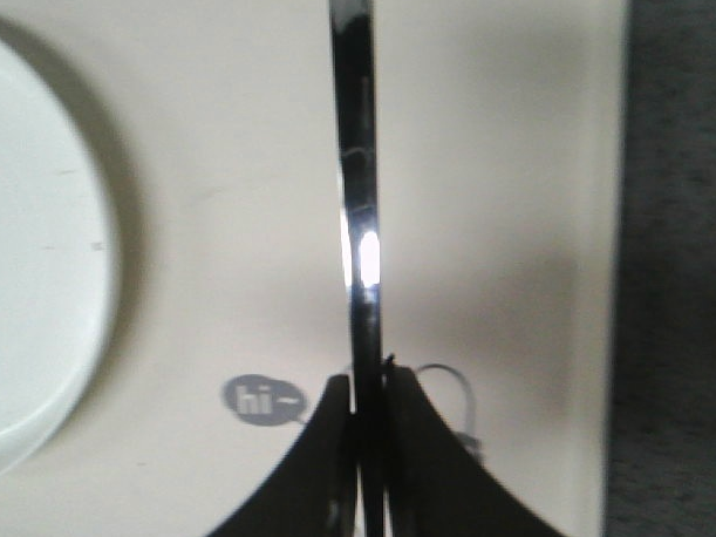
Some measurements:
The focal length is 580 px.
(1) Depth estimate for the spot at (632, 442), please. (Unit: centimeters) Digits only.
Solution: 18.9
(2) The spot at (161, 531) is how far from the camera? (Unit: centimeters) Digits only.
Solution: 21.9
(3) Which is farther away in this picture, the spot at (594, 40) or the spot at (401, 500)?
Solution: spot at (594, 40)
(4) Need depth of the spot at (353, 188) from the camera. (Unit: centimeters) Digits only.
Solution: 8.9
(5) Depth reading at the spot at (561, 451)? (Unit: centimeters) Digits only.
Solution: 19.1
